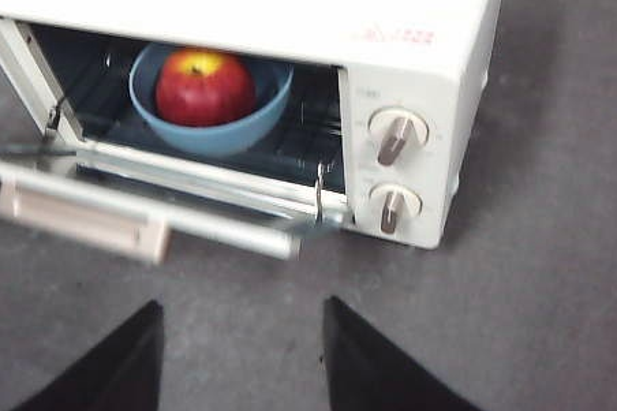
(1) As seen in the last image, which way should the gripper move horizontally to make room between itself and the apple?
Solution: right
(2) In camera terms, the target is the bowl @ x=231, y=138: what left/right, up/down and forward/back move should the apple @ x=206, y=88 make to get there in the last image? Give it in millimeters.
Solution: 18 to the right, 36 down, 14 forward
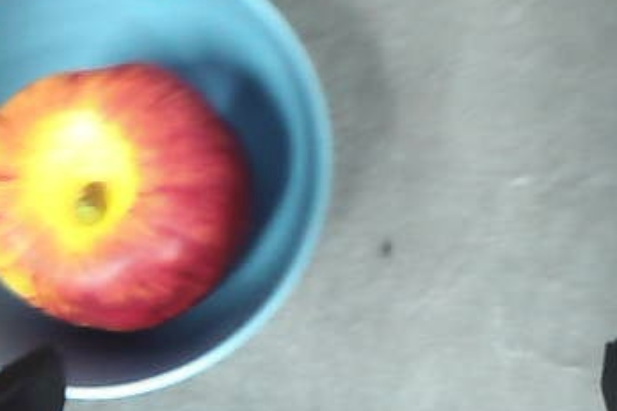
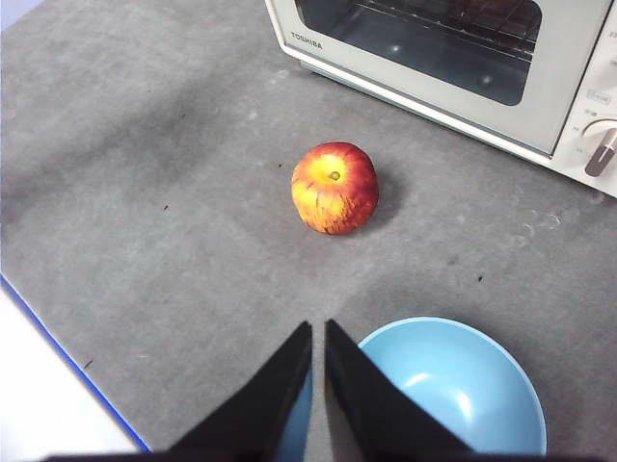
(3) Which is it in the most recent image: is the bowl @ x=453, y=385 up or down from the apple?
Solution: down
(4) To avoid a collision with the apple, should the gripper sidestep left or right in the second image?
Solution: right
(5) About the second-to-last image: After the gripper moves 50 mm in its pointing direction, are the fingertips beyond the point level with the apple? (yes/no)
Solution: no
